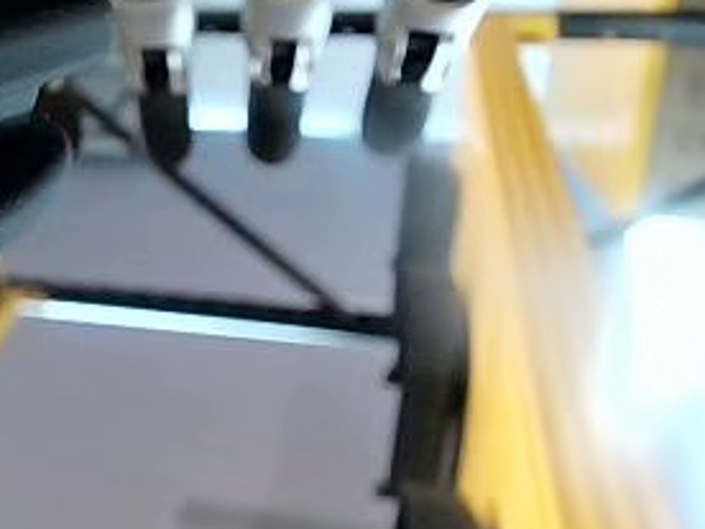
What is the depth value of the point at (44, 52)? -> 62 mm.
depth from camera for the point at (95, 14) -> 70 mm.
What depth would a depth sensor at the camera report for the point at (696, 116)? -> 1342 mm.
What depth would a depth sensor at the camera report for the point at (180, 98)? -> 177 mm.
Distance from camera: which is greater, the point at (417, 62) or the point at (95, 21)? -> The point at (417, 62).
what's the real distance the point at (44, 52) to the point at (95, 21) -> 9 mm.
